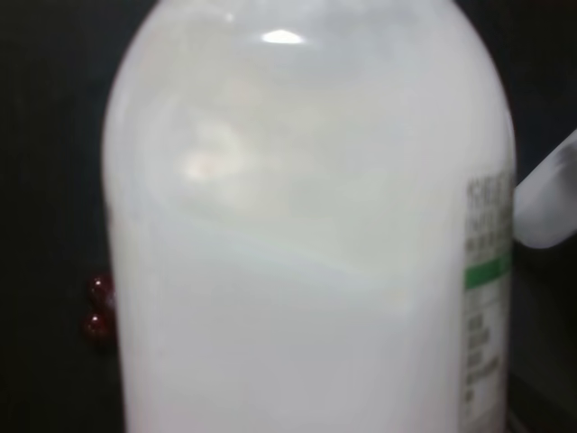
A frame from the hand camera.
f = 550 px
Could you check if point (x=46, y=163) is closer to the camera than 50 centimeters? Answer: Yes
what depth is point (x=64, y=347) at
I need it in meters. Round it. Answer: ~0.30 meters
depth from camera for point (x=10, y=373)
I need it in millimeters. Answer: ~294 millimeters
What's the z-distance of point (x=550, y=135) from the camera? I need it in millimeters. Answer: ~329 millimeters
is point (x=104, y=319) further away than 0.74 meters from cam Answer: No
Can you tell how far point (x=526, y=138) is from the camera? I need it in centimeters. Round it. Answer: ~33 centimeters
